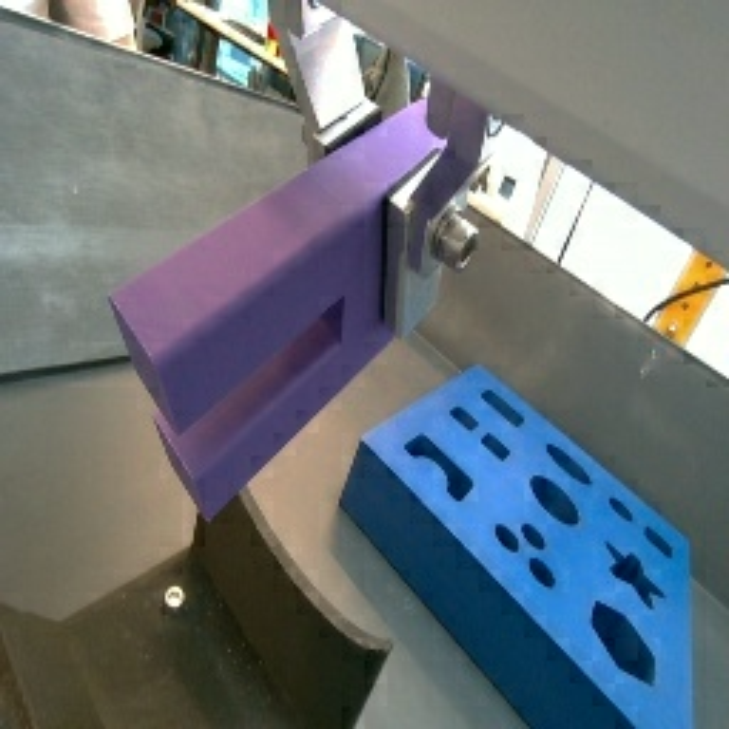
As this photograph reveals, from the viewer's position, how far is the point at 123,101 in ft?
1.267

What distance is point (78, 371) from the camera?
327 mm

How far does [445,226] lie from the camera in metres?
0.112

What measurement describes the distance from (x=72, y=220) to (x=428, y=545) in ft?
1.051

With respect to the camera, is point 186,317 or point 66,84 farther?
point 66,84

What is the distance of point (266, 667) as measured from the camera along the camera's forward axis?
0.744 feet

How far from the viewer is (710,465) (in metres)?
0.458

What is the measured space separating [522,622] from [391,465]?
0.355 feet

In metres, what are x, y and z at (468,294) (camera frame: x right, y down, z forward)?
(0.151, -0.070, 0.597)

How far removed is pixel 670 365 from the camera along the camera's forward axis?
0.480 metres

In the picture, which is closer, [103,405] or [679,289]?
[103,405]

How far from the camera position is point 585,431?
520 millimetres

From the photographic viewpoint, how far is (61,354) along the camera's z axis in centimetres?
31.7

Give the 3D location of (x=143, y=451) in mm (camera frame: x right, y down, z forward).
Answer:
(-145, 45, 301)

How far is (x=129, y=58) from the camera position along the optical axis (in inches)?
15.66

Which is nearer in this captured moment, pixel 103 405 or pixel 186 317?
pixel 186 317

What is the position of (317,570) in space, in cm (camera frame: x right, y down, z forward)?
(-2.5, 10.2, 29.0)

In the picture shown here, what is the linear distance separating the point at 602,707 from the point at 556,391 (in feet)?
1.097

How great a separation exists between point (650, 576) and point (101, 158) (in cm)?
50.3

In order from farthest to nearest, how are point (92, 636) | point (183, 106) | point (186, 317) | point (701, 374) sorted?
point (701, 374)
point (183, 106)
point (92, 636)
point (186, 317)

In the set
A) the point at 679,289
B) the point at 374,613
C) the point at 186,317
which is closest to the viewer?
the point at 186,317

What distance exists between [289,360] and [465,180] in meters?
0.058

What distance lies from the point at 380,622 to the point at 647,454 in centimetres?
37.4
